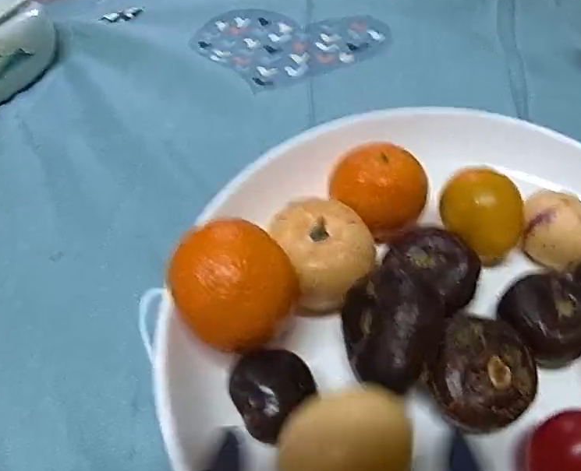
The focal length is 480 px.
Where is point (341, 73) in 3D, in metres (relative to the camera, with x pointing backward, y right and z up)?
(-0.341, 0.035, 0.121)

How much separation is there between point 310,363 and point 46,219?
179 mm

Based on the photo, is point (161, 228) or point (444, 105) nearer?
point (161, 228)

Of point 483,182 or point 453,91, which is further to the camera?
point 453,91

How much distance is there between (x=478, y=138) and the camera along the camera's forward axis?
0.236 m

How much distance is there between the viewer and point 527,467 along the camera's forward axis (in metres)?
0.130

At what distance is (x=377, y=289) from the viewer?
0.154 meters

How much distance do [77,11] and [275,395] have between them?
51.0 centimetres

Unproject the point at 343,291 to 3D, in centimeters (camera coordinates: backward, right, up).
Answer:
(-18.1, 2.0, -2.1)

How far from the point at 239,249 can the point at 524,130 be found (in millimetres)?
172

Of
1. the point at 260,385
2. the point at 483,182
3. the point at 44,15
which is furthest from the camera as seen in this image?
the point at 44,15

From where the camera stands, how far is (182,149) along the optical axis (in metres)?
0.281

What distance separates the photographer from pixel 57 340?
0.652ft

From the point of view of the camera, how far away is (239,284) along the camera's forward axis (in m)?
0.147

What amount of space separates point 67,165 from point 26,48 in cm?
17.3

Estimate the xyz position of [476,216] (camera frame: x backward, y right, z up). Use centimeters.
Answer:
(-19.1, 7.7, 0.9)

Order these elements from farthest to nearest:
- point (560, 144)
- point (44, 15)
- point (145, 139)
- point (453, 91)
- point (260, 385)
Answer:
1. point (44, 15)
2. point (453, 91)
3. point (145, 139)
4. point (560, 144)
5. point (260, 385)

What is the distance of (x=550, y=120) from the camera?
11.45 inches

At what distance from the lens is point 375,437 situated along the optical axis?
10.3 cm

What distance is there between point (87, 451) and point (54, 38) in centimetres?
40.0

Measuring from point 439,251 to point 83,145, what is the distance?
0.239 metres

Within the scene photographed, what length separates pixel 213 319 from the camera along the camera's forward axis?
147mm

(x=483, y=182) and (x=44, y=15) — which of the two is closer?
(x=483, y=182)
